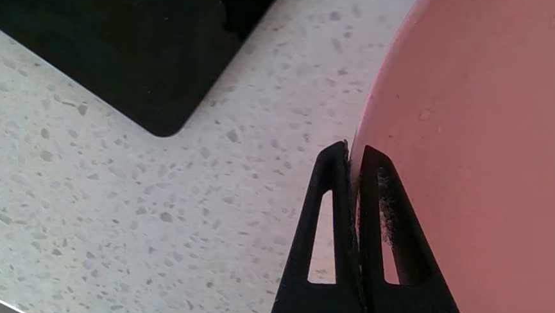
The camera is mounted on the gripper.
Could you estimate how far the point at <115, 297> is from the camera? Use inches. The depth is 7.1 inches.
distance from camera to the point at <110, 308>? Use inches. I'd estimate 7.1 inches.
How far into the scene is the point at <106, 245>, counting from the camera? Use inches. It's roughly 6.8 inches from the lens.
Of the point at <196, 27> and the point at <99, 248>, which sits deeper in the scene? The point at <99, 248> is deeper.
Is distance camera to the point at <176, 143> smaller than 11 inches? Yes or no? yes
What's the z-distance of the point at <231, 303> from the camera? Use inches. It's roughly 7.2 inches from the lens.
